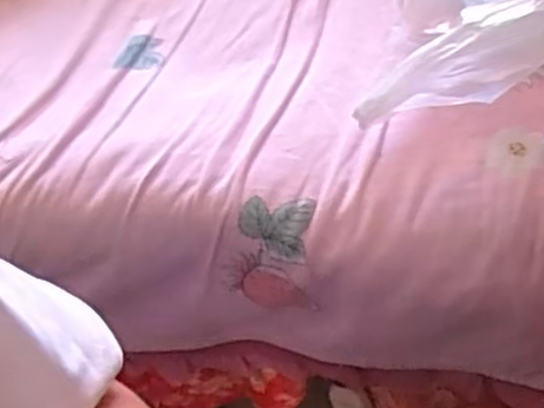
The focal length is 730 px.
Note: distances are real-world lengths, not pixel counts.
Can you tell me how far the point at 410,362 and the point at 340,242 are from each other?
0.156m

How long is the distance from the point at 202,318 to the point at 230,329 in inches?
1.28

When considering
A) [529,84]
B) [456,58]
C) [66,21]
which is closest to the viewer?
[456,58]

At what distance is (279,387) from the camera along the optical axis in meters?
0.930

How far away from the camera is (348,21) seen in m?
0.882

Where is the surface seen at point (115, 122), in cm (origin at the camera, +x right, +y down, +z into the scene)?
(-16.3, -8.9, 82.8)

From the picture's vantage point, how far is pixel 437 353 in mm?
707

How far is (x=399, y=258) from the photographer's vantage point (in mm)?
662

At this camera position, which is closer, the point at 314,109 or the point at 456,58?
the point at 456,58

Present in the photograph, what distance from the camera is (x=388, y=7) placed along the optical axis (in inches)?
34.45

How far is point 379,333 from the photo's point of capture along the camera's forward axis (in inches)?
28.33

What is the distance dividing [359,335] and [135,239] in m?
0.242

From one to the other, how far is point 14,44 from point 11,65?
48mm

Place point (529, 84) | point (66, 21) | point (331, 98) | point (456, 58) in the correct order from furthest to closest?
1. point (66, 21)
2. point (331, 98)
3. point (529, 84)
4. point (456, 58)

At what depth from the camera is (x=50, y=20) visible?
3.413ft

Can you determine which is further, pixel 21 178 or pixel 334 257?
pixel 21 178

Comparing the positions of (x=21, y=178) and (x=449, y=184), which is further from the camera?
(x=21, y=178)

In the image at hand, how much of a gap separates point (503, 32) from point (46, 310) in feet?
1.481

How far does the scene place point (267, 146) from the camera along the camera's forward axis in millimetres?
747

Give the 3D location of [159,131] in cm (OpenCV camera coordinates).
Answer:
(-11.3, -7.6, 79.8)

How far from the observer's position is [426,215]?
0.662 metres

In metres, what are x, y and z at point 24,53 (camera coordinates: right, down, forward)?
(-0.303, -0.190, 0.991)

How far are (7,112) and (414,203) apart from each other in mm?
487
